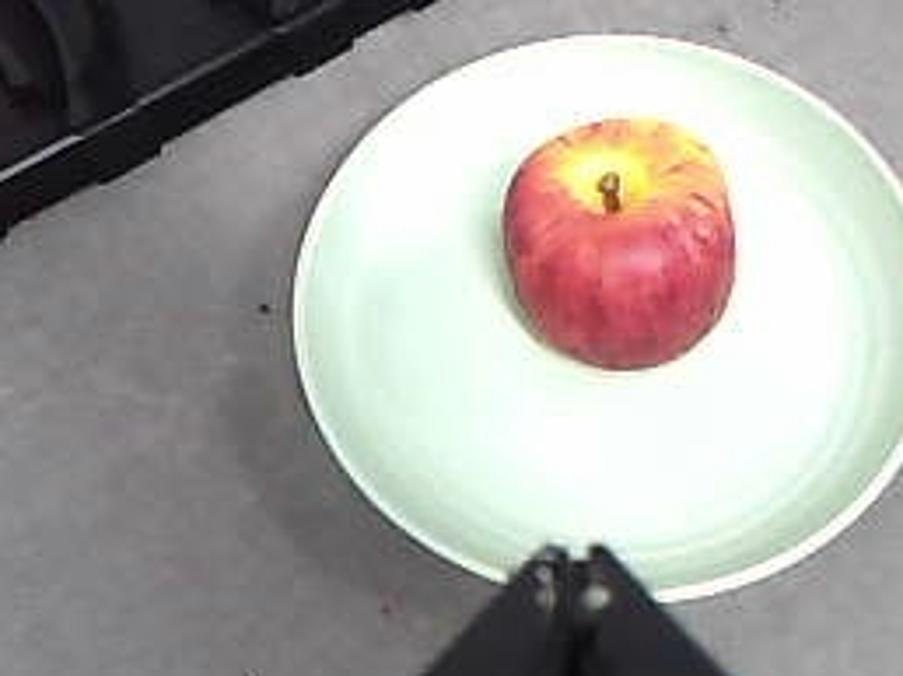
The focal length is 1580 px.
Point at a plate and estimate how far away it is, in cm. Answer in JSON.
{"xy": [729, 460], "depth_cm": 48.1}
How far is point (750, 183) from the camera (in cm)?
52.7
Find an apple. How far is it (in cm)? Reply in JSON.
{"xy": [621, 215], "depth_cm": 45.2}
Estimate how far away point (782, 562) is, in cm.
44.8
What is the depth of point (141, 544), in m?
0.477
